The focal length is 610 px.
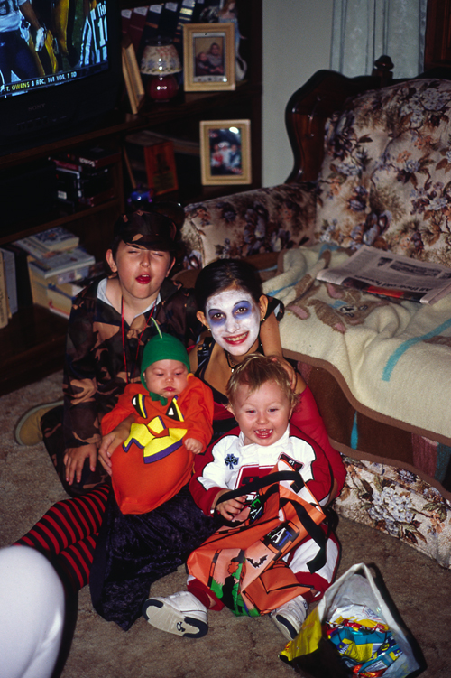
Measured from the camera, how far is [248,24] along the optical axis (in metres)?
3.12

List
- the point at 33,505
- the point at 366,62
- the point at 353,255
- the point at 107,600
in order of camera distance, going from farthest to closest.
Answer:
the point at 366,62 → the point at 353,255 → the point at 33,505 → the point at 107,600

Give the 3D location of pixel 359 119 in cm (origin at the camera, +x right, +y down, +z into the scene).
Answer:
(51, -84, 235)

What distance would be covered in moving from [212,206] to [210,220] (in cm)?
7

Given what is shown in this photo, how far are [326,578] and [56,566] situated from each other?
69cm

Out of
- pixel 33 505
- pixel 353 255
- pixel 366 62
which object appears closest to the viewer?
pixel 33 505

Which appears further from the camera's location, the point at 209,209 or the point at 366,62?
the point at 366,62

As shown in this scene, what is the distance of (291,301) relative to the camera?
6.50 feet

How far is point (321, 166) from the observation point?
2518 millimetres

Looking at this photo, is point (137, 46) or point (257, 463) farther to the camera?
point (137, 46)

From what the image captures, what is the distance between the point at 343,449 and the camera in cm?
178

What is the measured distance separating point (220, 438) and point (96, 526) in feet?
1.41

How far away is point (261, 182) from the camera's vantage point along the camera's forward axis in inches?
137

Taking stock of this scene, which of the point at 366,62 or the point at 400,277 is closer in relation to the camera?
the point at 400,277

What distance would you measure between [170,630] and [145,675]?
0.37 feet

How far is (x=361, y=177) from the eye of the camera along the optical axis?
2.37 m

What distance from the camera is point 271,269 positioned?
2.29 metres

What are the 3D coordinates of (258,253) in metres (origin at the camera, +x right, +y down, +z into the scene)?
(0.12, -0.32, 2.30)

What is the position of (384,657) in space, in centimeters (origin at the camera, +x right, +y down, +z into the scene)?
(35, 70, 134)

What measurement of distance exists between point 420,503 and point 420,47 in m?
2.03

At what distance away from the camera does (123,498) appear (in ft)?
5.42

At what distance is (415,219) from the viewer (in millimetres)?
2205

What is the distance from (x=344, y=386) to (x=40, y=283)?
170cm
